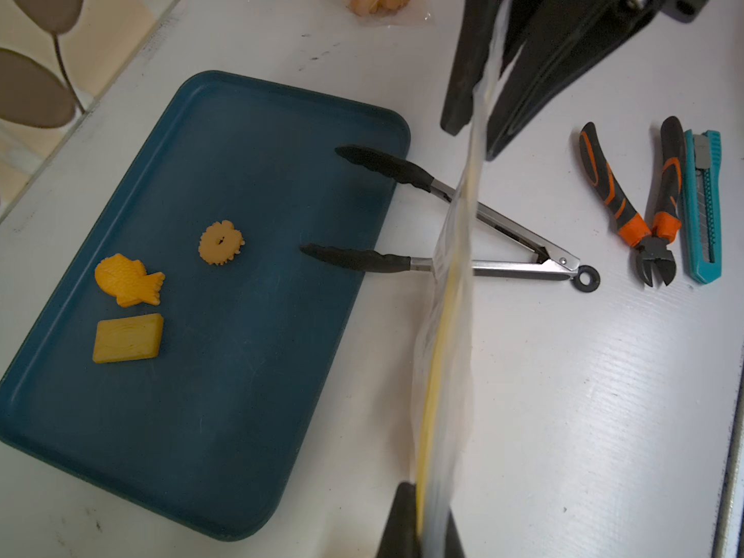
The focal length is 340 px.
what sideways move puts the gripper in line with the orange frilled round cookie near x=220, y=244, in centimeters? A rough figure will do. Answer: 19 cm to the left.
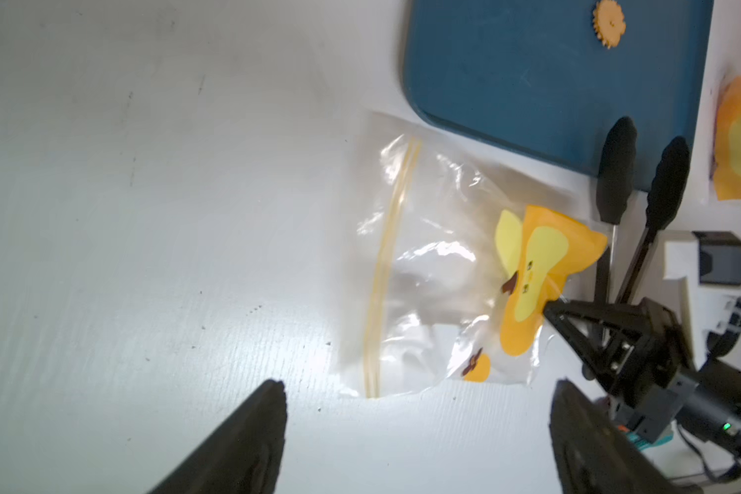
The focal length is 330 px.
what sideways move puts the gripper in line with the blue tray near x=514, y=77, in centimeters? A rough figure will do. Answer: 8 cm to the right.
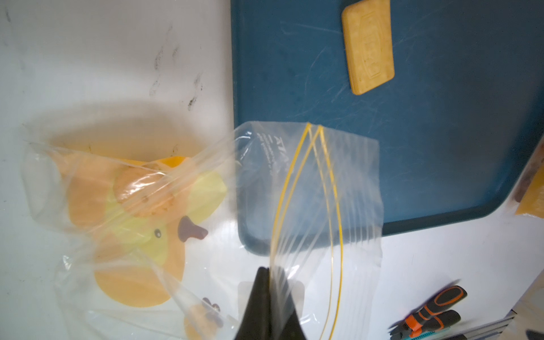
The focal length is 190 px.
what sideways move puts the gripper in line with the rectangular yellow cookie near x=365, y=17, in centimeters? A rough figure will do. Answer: 7 cm to the right.
